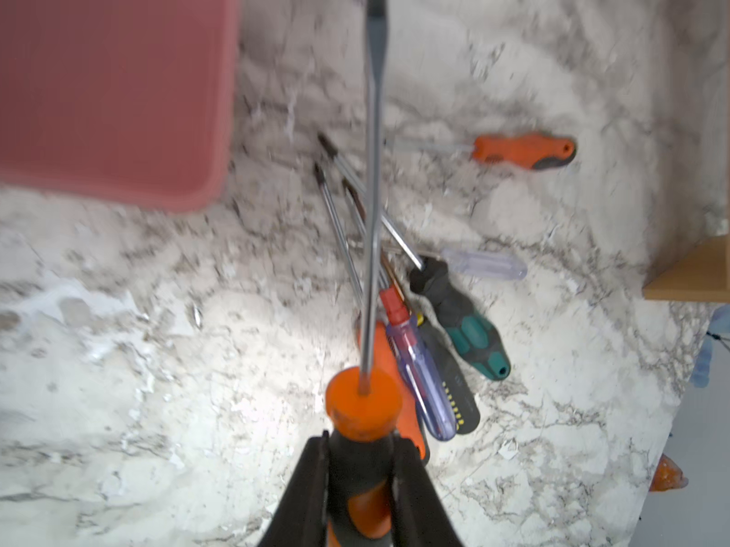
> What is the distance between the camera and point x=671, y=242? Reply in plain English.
Point x=671, y=242 sits 362 millimetres from the camera.
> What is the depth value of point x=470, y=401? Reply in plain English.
The image puts point x=470, y=401 at a depth of 225 millimetres.
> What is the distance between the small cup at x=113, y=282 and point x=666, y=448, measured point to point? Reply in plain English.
I can't see the small cup here.
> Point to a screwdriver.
x=363, y=402
